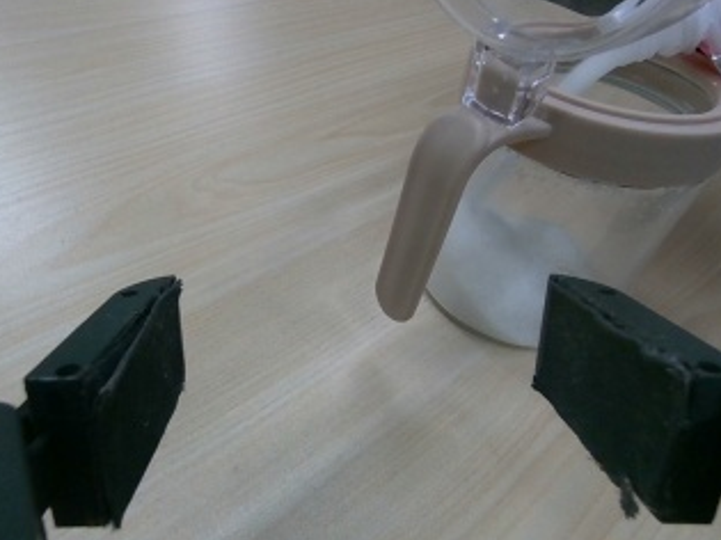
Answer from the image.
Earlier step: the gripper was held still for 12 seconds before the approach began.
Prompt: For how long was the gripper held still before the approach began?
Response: 12 seconds.

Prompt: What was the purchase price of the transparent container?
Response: The photo does not show what the container cost, so its price cannot be determined.

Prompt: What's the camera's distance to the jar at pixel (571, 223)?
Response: 153 mm

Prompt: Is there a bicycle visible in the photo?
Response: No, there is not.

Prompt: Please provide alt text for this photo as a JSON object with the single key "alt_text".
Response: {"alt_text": "A clear container with a beige handle and rim stands on a light wood-grain surface, with two dark gripper fingers in the foreground."}

